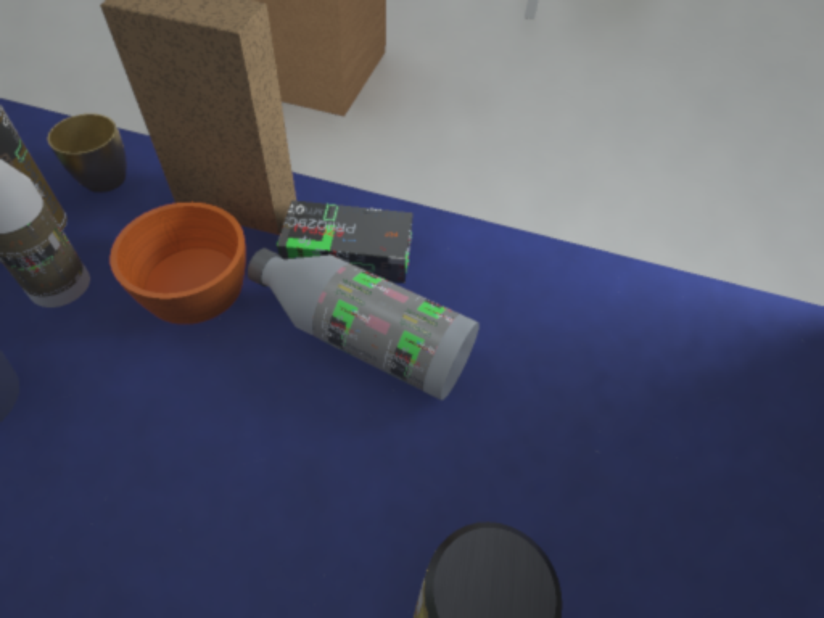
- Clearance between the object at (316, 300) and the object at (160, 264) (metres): 0.006
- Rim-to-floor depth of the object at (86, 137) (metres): 0.055
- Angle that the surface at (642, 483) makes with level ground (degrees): 0
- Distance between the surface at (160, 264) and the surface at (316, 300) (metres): 0.178
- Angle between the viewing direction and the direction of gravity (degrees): 36
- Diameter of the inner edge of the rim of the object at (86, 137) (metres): 0.058
